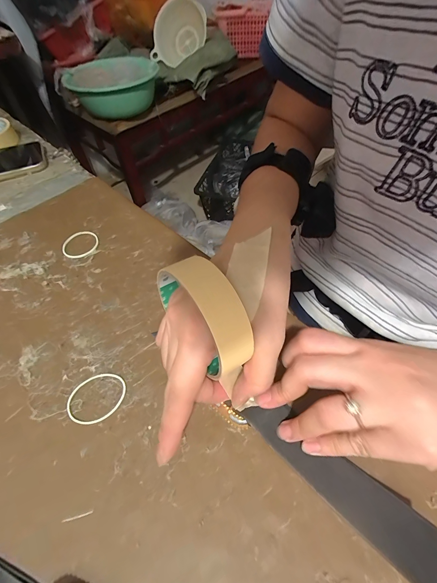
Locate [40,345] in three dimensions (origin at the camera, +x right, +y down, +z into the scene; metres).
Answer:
(-0.159, 0.048, 0.246)

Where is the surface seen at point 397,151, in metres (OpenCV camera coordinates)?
(0.126, -0.099, 0.194)

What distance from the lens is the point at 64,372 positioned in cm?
23.2

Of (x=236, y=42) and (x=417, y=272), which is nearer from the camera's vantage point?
(x=417, y=272)

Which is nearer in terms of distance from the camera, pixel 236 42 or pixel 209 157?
pixel 236 42

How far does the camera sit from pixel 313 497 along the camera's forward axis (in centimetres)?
17.8

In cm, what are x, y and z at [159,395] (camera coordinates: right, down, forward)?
(-4.7, 8.3, 21.9)

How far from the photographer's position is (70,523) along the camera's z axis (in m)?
0.175

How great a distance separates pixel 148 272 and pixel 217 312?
0.509 feet

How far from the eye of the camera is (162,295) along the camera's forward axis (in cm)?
21.7

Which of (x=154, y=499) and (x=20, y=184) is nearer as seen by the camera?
(x=154, y=499)

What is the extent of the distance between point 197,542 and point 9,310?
0.255 m

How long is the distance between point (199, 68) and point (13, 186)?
0.972 m

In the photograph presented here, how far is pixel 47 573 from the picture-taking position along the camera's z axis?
6.36 inches

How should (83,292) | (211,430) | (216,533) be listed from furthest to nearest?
1. (83,292)
2. (211,430)
3. (216,533)

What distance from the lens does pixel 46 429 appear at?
0.207m

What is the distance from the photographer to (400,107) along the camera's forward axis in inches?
7.10

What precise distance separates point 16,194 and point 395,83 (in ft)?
1.462

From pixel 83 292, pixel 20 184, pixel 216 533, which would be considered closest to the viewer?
pixel 216 533

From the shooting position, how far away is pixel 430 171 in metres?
0.187

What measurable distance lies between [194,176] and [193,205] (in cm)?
24.6

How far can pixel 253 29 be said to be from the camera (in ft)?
3.842

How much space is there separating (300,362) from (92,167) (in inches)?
67.23
